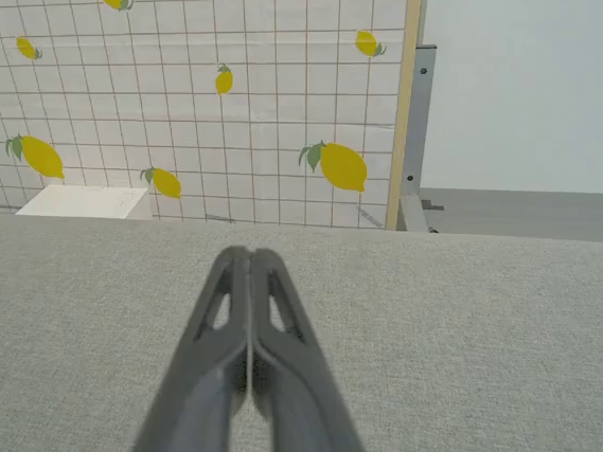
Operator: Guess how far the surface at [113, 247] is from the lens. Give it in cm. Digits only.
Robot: 41.5
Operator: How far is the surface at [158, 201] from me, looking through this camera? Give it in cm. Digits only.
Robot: 102.2
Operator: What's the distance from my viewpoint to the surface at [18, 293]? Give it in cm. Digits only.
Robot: 35.3
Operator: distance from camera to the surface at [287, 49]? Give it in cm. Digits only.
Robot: 84.7
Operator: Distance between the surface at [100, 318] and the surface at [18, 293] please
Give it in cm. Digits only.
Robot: 7.5
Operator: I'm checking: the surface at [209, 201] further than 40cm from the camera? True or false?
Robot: True.
